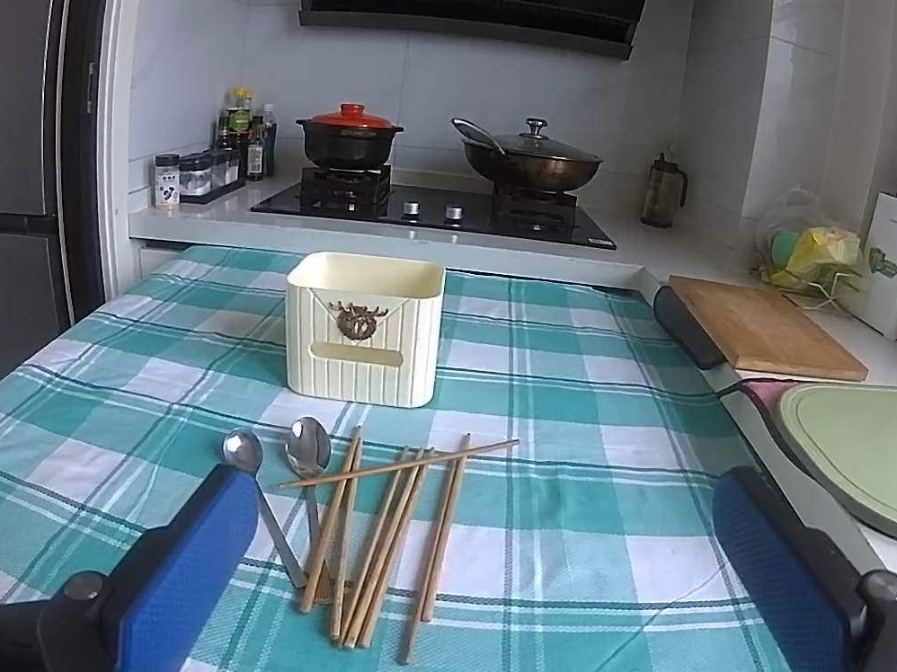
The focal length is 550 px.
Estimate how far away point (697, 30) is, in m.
1.31
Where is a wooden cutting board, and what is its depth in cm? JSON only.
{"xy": [755, 325], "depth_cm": 71.9}
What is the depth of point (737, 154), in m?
1.09
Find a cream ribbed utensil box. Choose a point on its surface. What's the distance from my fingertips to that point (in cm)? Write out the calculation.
Where the fingertips would meet: pixel (487, 456), depth ≈ 12.9 cm
Cream ribbed utensil box: pixel (360, 317), depth ≈ 53.7 cm
Ahead = object depth - fingertip depth = 53.7 - 12.9 = 40.8 cm
Right of the fingertips ≈ -12.1 cm
Down from the fingertips ≈ -2.3 cm
Straight-line distance = √(ahead² + right² + down²) = √(40.8² + (-12.1)² + (-2.3)²) = 42.6 cm
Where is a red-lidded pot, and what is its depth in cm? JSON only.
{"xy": [350, 138], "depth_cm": 115.1}
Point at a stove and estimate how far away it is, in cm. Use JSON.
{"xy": [360, 196], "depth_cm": 120.1}
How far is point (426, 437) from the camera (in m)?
0.54
